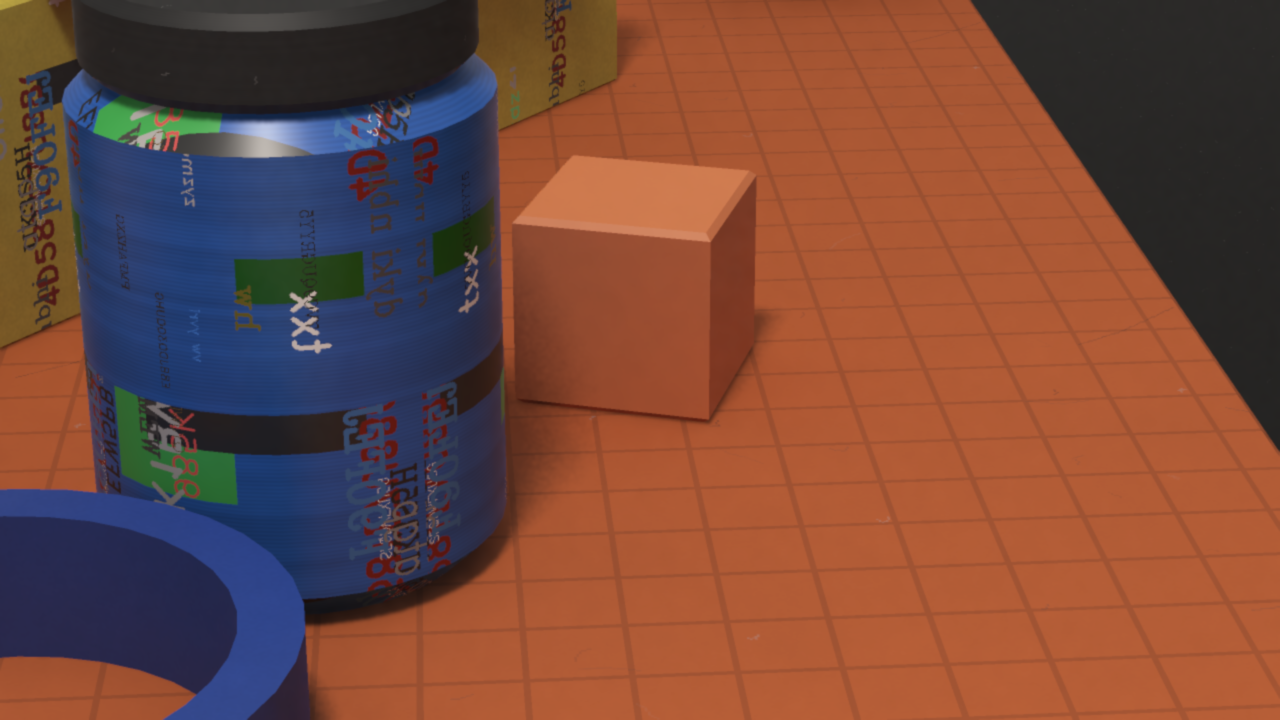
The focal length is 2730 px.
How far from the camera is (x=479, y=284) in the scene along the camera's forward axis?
1.391 ft

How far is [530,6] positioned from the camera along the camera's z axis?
25.54 inches

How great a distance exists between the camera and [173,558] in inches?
15.79

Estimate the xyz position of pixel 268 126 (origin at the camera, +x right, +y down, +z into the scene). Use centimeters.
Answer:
(-5.4, -3.4, 39.6)

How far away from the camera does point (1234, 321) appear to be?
7.195 ft

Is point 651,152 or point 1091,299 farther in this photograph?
point 651,152

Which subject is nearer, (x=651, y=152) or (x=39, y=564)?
(x=39, y=564)

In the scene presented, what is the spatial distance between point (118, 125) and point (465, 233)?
0.178 ft

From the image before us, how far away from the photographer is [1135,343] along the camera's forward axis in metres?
0.53

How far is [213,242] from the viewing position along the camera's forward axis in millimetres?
400

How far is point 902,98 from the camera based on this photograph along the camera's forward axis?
674 millimetres

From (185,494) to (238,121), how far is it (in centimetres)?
6.1

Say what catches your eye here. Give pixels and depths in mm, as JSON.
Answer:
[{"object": "block", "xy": [634, 287], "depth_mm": 490}]

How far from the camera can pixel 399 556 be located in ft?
1.40

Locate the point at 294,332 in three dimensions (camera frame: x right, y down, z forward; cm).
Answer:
(-5.1, -0.4, 40.5)

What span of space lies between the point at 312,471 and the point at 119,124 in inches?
2.34

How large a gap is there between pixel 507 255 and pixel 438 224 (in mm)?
165
